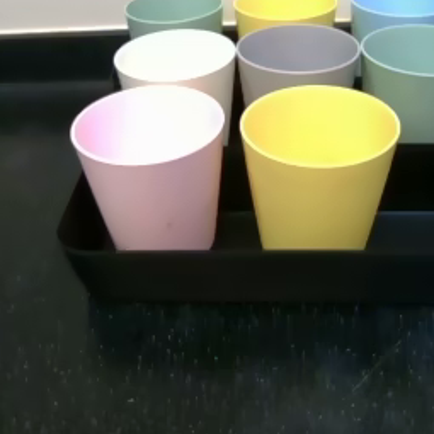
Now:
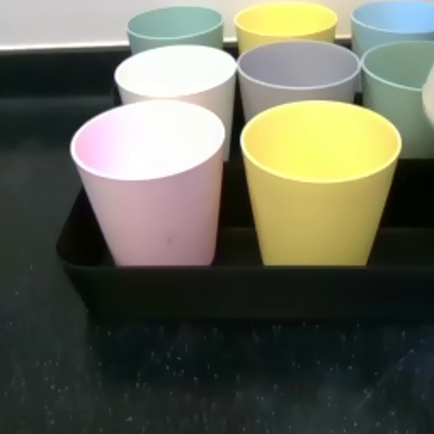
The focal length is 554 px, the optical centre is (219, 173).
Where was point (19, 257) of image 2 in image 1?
[20, 242]
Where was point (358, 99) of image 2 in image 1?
[357, 84]
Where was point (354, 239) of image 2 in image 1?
[353, 223]
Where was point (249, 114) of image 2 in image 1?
[248, 99]
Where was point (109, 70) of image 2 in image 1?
[108, 55]
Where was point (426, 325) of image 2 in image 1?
[423, 308]
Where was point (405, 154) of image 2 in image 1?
[404, 138]
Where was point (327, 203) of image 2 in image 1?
[326, 188]
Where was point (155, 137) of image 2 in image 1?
[155, 122]
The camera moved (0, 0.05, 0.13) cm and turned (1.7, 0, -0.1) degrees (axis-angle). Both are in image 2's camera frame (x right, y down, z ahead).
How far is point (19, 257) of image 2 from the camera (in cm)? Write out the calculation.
Match in image 1: (20, 242)
Lens distortion: small
Corrected for the turn = (20, 242) rotated by (-1.7, 0, 0.1) degrees = (19, 258)
Disparity in y = 258 - 257 = 1 px, too small to triangulate
Estimated depth ≈ 33.4 cm
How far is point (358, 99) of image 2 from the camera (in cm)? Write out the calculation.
Match in image 1: (357, 84)
Lens distortion: small
Corrected for the turn = (357, 84) rotated by (-1.7, 0, 0.1) degrees = (357, 101)
Disparity in y = 101 - 99 = 2 px, too small to triangulate
Estimated depth ≈ 33.4 cm
